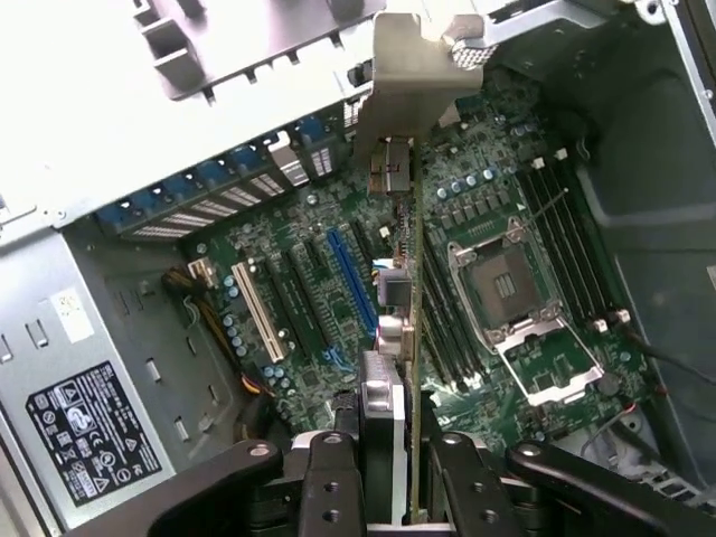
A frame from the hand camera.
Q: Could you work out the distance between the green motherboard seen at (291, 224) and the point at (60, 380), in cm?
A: Roughly 19.9 centimetres.
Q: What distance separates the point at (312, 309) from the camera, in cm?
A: Roughly 36.8 centimetres.
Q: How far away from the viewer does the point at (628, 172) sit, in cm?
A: Roughly 31.0 centimetres.
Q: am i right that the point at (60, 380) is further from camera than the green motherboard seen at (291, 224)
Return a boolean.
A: False
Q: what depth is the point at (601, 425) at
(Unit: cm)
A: Roughly 38.1 centimetres.
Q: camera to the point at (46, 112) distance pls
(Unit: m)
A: Roughly 0.379 metres.
